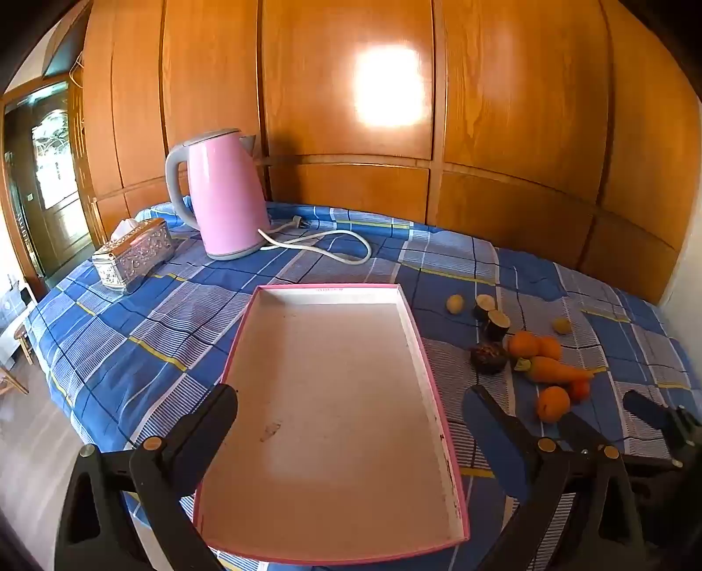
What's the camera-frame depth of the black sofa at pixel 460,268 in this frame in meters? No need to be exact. I can't see the black sofa here.
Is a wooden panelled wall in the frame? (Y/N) Y
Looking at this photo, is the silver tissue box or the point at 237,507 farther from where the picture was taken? That would be the silver tissue box.
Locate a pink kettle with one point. 219,202
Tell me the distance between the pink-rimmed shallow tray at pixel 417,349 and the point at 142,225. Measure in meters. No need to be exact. 0.58 metres or so.
